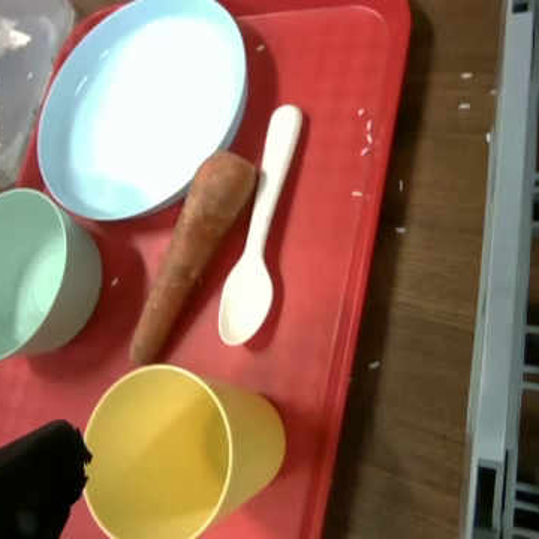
Approach-axis distance from fingertips to the white spoon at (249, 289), please. In mm, please. Roughly is fine. Answer in JSON.

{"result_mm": 188}

tool tip to the light blue plate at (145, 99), distance please
In mm, please. Roughly is fine. Answer in JSON.

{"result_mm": 347}

Is the gripper currently to the right of the carrot stick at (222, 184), so that it must move left? Answer in JSON.

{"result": true}

Are the gripper and the white spoon aligned to within 40 mm? Answer in JSON.

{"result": false}

fingertips to the carrot stick, forward component along the gripper's axis only? In mm, please. Roughly is fine. Answer in JSON.

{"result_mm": 212}

